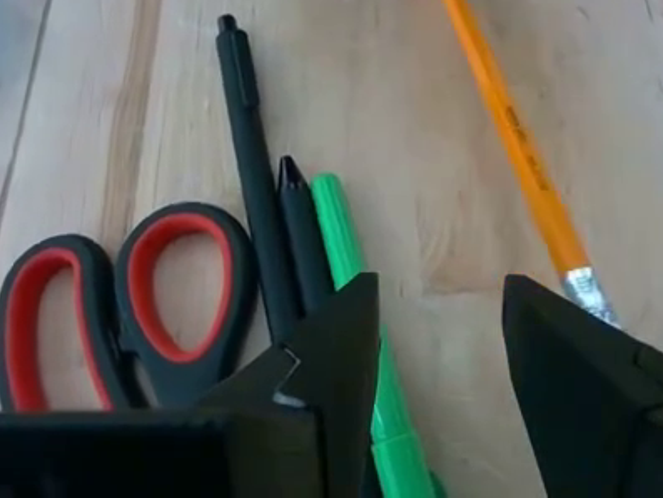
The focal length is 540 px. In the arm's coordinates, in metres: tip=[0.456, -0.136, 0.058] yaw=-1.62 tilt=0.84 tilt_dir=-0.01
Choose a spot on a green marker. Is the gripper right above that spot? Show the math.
Green marker: pixel (396, 445)
Spot straight below the gripper: (437, 345)
Offset right in the picture: about -0.011 m
Offset up in the picture: about -0.026 m
Picture right, in the arm's axes = (cos(yaw), sin(yaw)) = (cos(-1.62), sin(-1.62)) = (-0.049, -0.999)
Picture up, in the arm's axes = (-sin(yaw), cos(yaw)) = (0.999, -0.049)
Move = offset right * picture right + offset up * picture up = -0.011 * (-0.049, -0.999) + (-0.026) * (0.999, -0.049) = (-0.025, 0.012) m
New position = tip + move = (0.456, -0.136) + (-0.025, 0.012) = (0.431, -0.124) m
Length of the move = sqrt((-0.025)^2 + 0.012^2) = 0.028 m
Lined up (within 0.02 m)? 0.028 >= 0.02, so no
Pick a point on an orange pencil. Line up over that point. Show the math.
Orange pencil: pixel (566, 253)
Spot straight below the gripper: (437, 345)
Offset right in the picture: about 0.038 m
Offset up in the picture: about 0.025 m
Picture right, in the arm's axes = (cos(yaw), sin(yaw)) = (cos(-1.62), sin(-1.62)) = (-0.049, -0.999)
Picture up, in the arm's axes = (-sin(yaw), cos(yaw)) = (0.999, -0.049)
Move = offset right * picture right + offset up * picture up = 0.038 * (-0.049, -0.999) + 0.025 * (0.999, -0.049) = (0.023, -0.039) m
New position = tip + move = (0.456, -0.136) + (0.023, -0.039) = (0.479, -0.175) m
Length of the move = sqrt(0.023^2 + (-0.039)^2) = 0.045 m
Lined up already (within 0.02 m)? 0.045 >= 0.02, so no
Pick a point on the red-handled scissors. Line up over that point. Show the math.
Red-handled scissors: pixel (126, 336)
Spot straight below the gripper: (437, 345)
Offset right in the picture: about -0.085 m
Offset up in the picture: about 0.002 m
Picture right, in the arm's axes = (cos(yaw), sin(yaw)) = (cos(-1.62), sin(-1.62)) = (-0.049, -0.999)
Picture up, in the arm's axes = (-sin(yaw), cos(yaw)) = (0.999, -0.049)
Move = offset right * picture right + offset up * picture up = -0.085 * (-0.049, -0.999) + 0.002 * (0.999, -0.049) = (0.006, 0.085) m
New position = tip + move = (0.456, -0.136) + (0.006, 0.085) = (0.462, -0.051) m
Length of the move = sqrt(0.006^2 + 0.085^2) = 0.085 m
Lined up already (within 0.02 m)? 0.085 >= 0.02, so no
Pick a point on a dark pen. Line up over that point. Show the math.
Dark pen: pixel (232, 40)
Spot straight below the gripper: (437, 345)
Offset right in the picture: about -0.064 m
Offset up in the picture: about 0.097 m
Picture right, in the arm's axes = (cos(yaw), sin(yaw)) = (cos(-1.62), sin(-1.62)) = (-0.049, -0.999)
Picture up, in the arm's axes = (-sin(yaw), cos(yaw)) = (0.999, -0.049)
Move = offset right * picture right + offset up * picture up = -0.064 * (-0.049, -0.999) + 0.097 * (0.999, -0.049) = (0.100, 0.059) m
New position = tip + move = (0.456, -0.136) + (0.100, 0.059) = (0.556, -0.077) m
Length of the move = sqrt(0.100^2 + 0.059^2) = 0.116 m
Lined up already (within 0.02 m)? 0.116 >= 0.02, so no
